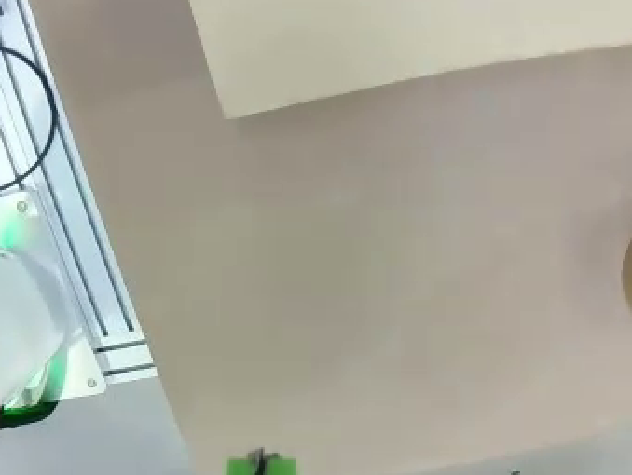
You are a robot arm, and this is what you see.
Find the depth of the surface at [386, 54]. [cm] 34.5
Find the depth of the surface at [81, 267]. [cm] 64.6
Find the depth of the surface at [578, 82]. [cm] 44.7
Find the depth of the surface at [135, 202]. [cm] 47.9
Find the depth of the surface at [550, 179]. [cm] 47.3
Find the depth of the surface at [487, 319]. [cm] 51.5
